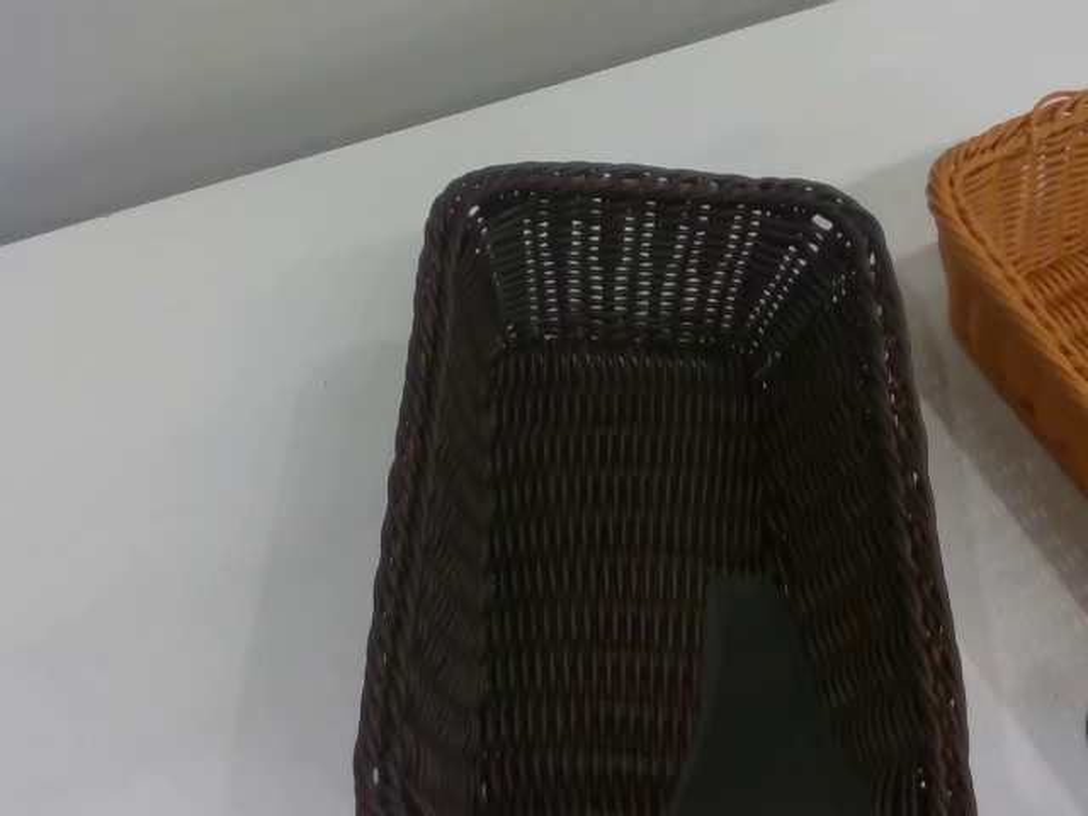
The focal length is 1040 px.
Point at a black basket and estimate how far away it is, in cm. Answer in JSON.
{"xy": [645, 427], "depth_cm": 52.4}
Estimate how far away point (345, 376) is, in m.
0.55
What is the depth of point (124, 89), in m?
0.61
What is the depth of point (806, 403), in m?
0.49
